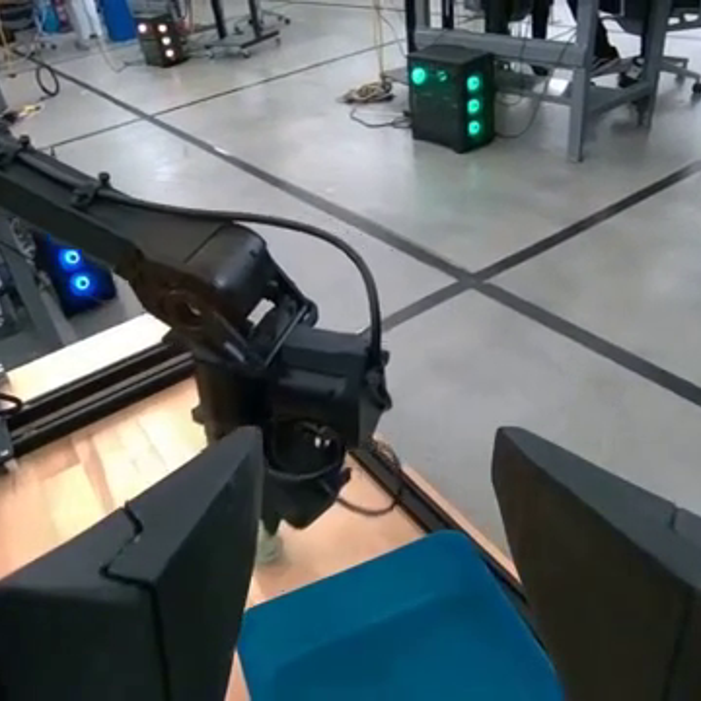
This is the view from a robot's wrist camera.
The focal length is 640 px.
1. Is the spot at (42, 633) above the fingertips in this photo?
No.
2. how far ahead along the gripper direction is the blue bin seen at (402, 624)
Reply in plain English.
Approx. 29.4 centimeters.
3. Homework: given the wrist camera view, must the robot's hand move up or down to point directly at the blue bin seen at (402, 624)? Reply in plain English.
Camera frame says down.
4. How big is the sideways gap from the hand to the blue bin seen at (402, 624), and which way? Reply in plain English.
Something like 4.7 centimeters to the right.
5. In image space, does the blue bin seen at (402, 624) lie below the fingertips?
Yes.
